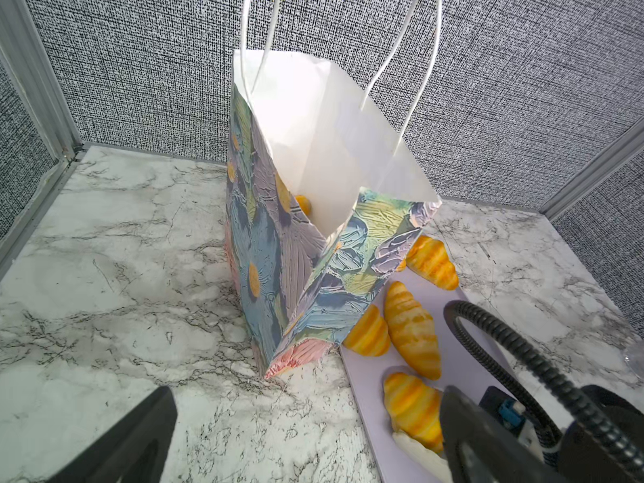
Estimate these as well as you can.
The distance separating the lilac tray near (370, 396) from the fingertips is 30.9 cm.
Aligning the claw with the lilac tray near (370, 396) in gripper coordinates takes 8.9 cm right and 23.8 cm down.
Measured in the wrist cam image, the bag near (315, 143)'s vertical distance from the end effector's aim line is 4.3 cm up.
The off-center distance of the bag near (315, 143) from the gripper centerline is 1.9 cm right.
